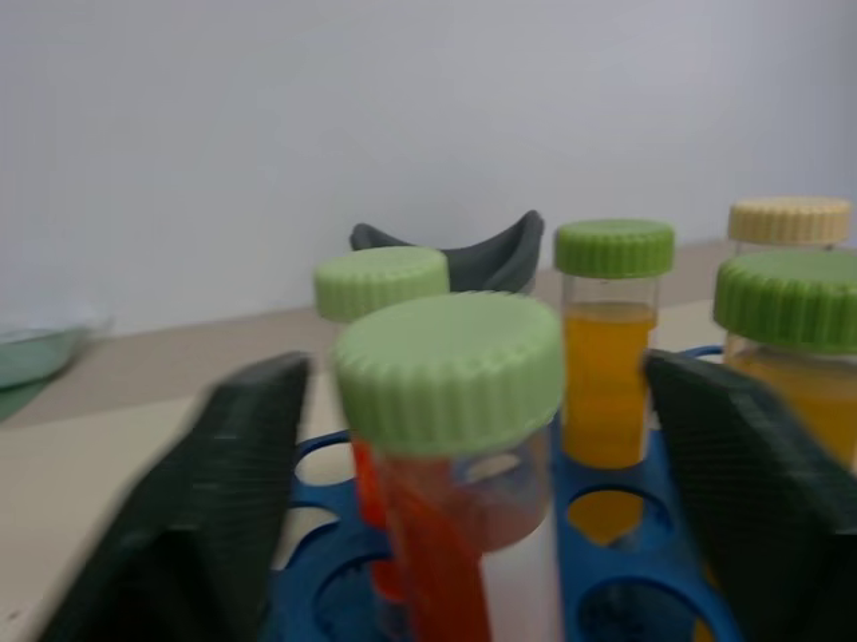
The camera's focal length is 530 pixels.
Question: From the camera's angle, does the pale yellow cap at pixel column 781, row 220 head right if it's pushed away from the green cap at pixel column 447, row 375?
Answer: yes

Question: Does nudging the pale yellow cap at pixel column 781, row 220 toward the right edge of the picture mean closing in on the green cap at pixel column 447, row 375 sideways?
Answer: no

